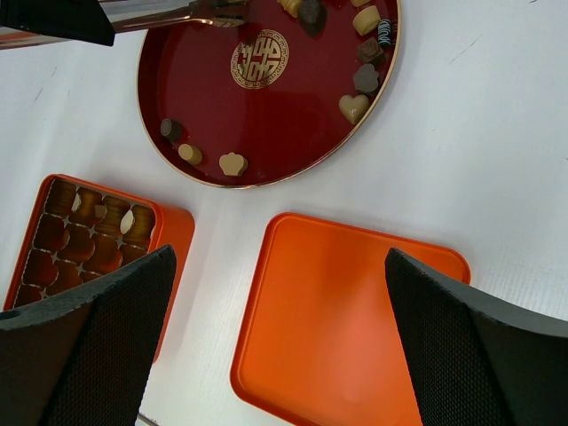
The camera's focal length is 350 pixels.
Determine whether point (x=272, y=44) is positioned at a distance of less than 6 in from the camera. Answer: No
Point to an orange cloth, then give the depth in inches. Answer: I can't find the orange cloth in this picture.
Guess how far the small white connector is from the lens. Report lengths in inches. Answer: This image doesn't seem to have a small white connector in it.
i need the depth for the flat orange lid at pixel (x=346, y=311)
Report lengths in inches. Answer: The flat orange lid at pixel (x=346, y=311) sits about 12.4 in away.
What's the depth of the cream heart in this frame, in inches? Answer: Depth: 12.8 in.
Give me the range from the camera to point (x=3, y=328). Report lengths in inches. Answer: 2.4 in from the camera.
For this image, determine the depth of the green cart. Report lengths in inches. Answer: I don't see a green cart.
